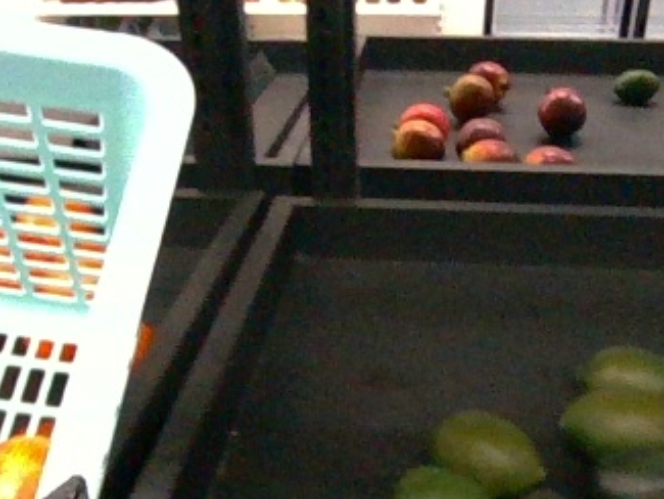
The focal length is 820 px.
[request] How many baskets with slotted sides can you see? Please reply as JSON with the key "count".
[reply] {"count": 1}
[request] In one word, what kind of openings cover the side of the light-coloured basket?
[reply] Slots
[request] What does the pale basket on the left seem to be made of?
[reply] It seems to be made of plastic.
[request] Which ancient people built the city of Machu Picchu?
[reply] Machu Picchu was built by the Inca in the 15th century.
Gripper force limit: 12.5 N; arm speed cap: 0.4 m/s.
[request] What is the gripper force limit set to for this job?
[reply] 12.5 N
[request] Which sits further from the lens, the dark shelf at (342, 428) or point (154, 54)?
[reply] dark shelf at (342, 428)
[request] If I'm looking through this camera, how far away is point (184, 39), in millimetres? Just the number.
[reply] 885
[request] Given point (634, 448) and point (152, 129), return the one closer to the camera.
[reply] point (152, 129)
